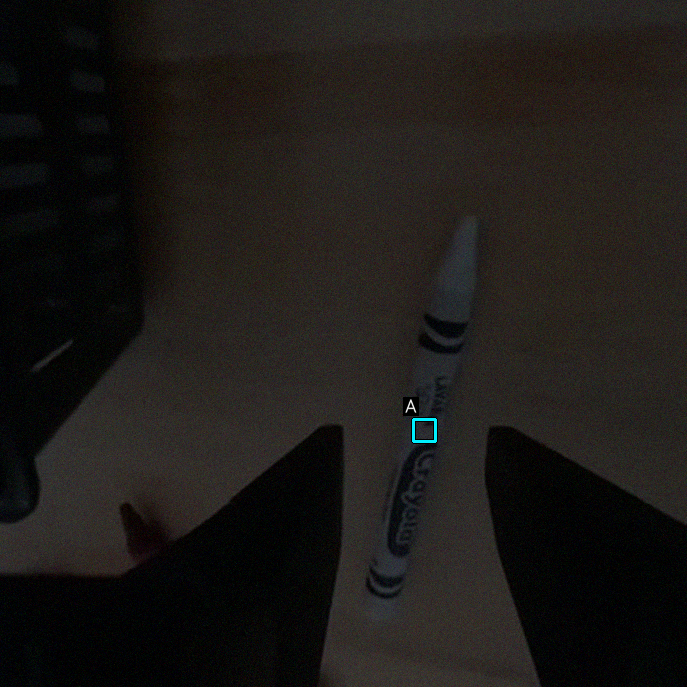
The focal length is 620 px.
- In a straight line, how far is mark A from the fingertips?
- ~1.5 centimeters
